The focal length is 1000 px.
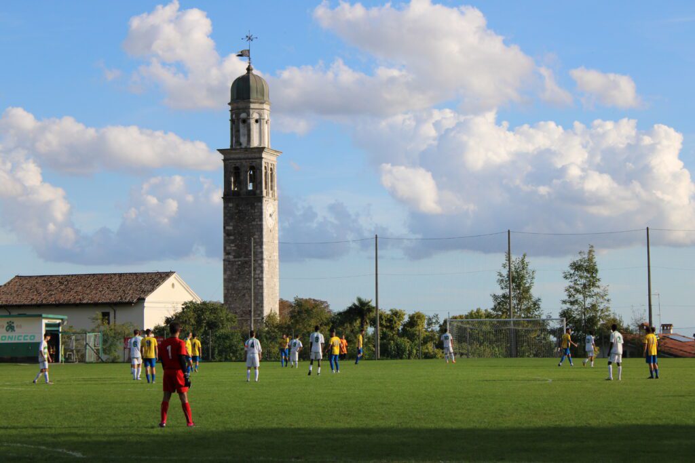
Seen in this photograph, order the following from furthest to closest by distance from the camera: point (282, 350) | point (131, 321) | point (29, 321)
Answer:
point (131, 321)
point (29, 321)
point (282, 350)

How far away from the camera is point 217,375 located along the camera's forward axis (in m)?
37.5

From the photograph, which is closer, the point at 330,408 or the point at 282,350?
the point at 330,408

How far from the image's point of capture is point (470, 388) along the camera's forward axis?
1053 inches

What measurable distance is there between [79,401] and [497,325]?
156ft

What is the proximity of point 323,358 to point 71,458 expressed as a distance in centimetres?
5307

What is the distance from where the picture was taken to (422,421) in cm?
1791

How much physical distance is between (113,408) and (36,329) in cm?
4432

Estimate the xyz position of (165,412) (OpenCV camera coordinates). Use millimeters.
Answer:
(-3136, 3118, 17219)

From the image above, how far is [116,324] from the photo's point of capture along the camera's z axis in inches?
2899

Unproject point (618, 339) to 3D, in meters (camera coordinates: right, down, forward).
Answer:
(8.24, 3.30, 30.41)

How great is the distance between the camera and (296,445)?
14852 millimetres

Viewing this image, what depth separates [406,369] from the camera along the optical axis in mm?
41688

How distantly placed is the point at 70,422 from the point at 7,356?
4831 centimetres

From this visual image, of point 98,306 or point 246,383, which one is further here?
point 98,306

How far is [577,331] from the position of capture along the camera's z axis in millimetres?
69688

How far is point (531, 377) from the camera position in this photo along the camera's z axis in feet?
109

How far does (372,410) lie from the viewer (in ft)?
65.9

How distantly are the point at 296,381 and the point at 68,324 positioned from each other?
52.1 meters

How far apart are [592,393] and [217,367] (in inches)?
1067

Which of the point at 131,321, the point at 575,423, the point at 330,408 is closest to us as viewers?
the point at 575,423

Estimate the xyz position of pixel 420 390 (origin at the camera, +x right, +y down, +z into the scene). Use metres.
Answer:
(1.90, 4.16, 26.11)
